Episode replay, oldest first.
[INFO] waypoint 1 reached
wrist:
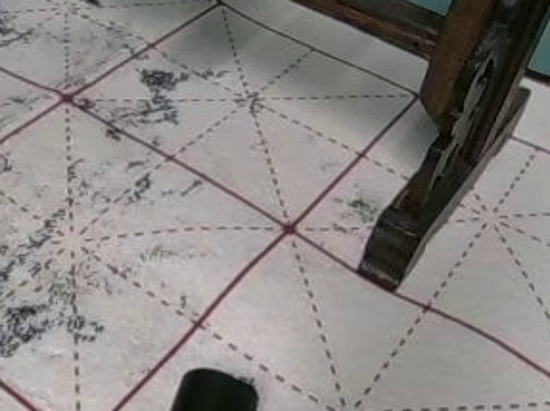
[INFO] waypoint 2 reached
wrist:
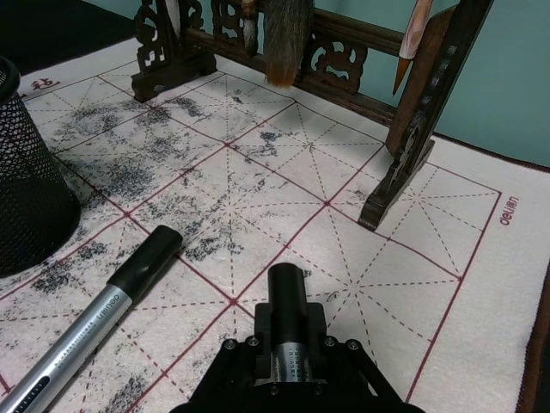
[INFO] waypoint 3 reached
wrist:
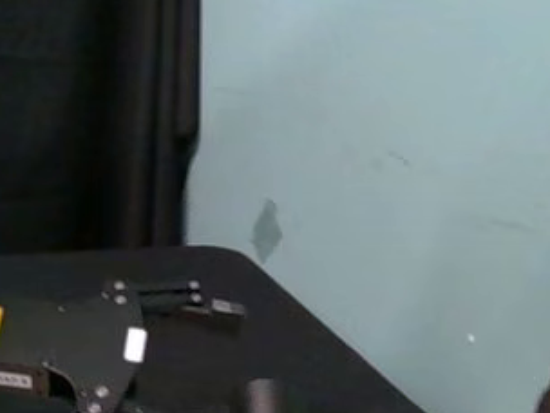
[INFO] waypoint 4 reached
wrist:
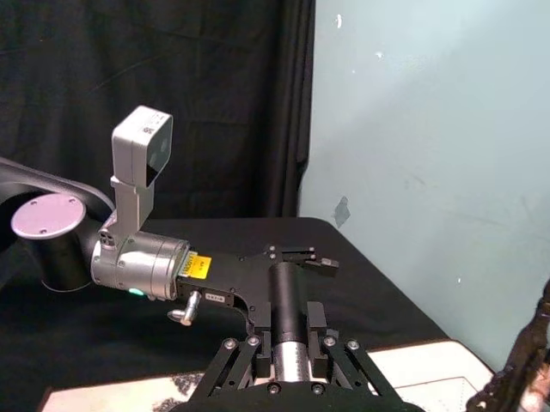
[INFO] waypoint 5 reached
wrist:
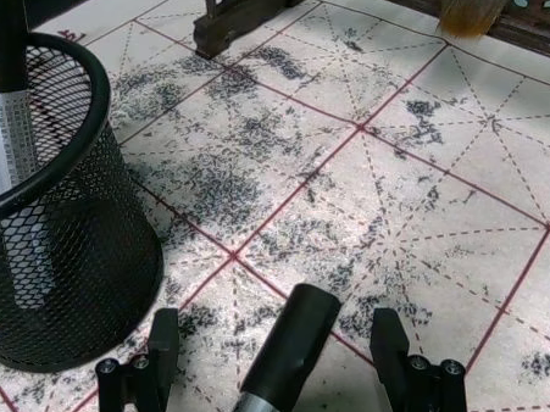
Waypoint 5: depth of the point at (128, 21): 33.9 centimetres
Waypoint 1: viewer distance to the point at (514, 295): 24.1 centimetres
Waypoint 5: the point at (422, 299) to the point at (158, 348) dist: 10.8 centimetres
